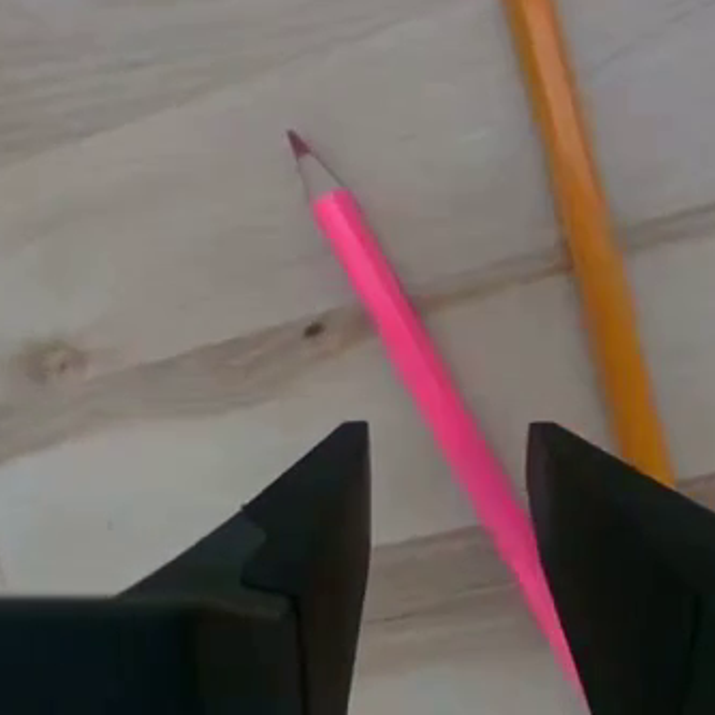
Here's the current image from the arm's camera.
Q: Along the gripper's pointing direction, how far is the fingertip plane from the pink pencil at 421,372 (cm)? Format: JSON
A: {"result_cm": 2.3}
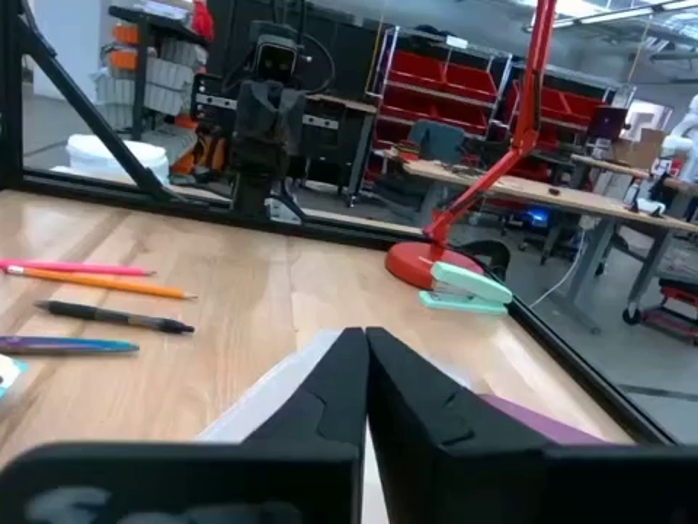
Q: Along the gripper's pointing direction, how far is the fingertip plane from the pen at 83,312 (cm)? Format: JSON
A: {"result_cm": 28.0}
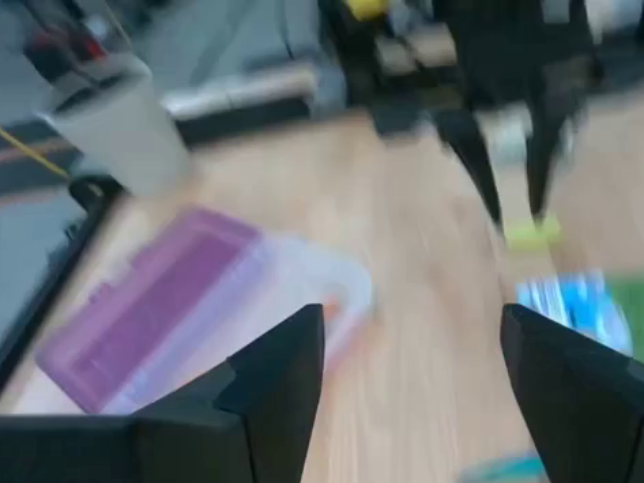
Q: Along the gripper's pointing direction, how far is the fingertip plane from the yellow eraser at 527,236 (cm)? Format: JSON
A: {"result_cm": 28.9}
